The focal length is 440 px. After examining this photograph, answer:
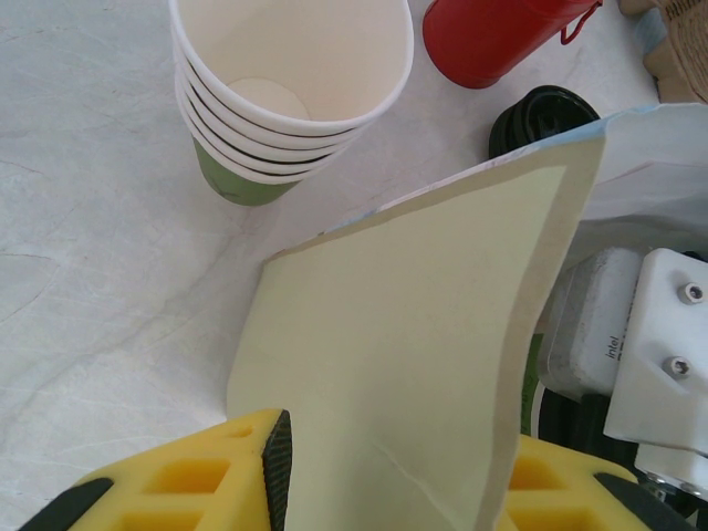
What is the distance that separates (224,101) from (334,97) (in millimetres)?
91

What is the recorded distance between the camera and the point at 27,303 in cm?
26.0

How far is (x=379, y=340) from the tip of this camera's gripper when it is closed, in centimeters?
2.0

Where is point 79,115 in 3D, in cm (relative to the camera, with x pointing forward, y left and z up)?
(28.1, 17.5, 9.9)

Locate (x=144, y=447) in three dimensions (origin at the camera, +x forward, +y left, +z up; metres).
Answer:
(0.272, 0.128, -0.114)

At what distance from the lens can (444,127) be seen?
0.376m

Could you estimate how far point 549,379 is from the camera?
123mm

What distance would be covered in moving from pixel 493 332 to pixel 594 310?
6.3 centimetres

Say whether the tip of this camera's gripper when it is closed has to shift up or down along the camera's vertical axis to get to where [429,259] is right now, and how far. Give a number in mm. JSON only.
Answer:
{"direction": "up", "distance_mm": 37}

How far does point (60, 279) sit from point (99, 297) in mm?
24

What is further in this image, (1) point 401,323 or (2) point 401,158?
(2) point 401,158

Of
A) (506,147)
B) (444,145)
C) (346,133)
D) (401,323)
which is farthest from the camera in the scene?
(444,145)

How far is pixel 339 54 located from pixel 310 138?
66mm

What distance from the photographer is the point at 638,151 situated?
0.254 ft

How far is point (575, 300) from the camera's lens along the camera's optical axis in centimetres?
12.1

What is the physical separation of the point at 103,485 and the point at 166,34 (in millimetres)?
327

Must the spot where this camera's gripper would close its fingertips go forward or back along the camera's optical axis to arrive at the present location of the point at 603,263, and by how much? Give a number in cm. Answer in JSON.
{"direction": "forward", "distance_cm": 2.4}

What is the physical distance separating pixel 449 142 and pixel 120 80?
0.845ft

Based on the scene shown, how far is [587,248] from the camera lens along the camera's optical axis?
0.436ft

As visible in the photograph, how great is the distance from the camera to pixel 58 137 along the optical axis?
10.83 inches

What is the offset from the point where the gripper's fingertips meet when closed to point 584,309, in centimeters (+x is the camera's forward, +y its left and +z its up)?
(2.1, -6.2, 2.4)

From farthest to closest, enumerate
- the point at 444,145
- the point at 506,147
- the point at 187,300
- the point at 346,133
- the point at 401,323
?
1. the point at 444,145
2. the point at 506,147
3. the point at 187,300
4. the point at 346,133
5. the point at 401,323

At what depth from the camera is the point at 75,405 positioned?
0.262 metres

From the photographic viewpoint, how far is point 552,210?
0.062 m

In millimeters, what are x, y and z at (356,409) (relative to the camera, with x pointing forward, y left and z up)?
(95, -2, -31)

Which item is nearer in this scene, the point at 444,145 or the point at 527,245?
the point at 527,245

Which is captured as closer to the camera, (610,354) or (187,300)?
(610,354)
